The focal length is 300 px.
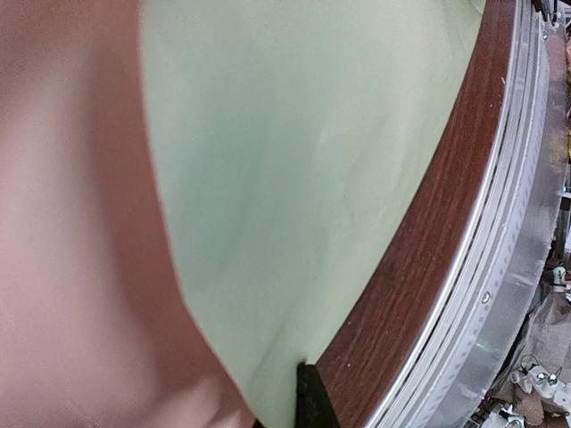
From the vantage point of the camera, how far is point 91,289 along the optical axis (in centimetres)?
5.1

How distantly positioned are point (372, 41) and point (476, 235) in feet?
0.451

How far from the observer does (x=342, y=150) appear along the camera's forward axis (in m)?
0.084

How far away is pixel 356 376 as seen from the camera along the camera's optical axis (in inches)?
4.85

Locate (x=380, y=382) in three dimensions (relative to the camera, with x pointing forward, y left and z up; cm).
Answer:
(14.0, -4.7, -8.5)

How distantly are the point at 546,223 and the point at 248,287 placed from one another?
1.636 feet

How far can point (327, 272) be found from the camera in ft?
0.302

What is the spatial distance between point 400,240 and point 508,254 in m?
0.184

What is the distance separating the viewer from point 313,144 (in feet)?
0.254

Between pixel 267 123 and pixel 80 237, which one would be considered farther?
pixel 267 123

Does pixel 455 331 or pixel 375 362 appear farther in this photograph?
pixel 455 331

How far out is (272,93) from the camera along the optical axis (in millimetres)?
67

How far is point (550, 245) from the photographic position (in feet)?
1.505

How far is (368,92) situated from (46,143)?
0.085 meters

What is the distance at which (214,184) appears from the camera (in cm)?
6.4

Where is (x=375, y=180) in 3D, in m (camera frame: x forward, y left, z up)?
(0.096, -0.027, 0.014)

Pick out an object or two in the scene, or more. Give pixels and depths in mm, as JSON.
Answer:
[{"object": "green paper", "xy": [294, 178], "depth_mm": 77}]

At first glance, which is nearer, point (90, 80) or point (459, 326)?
point (90, 80)
